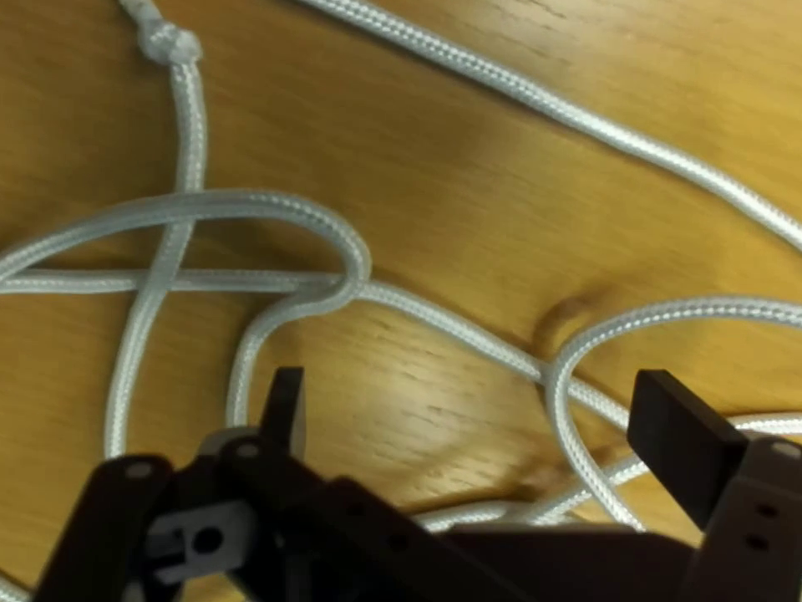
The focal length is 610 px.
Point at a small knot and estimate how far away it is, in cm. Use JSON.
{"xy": [169, 43], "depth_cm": 14.4}
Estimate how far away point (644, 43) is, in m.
0.150
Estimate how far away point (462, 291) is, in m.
0.171
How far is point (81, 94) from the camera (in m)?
0.152
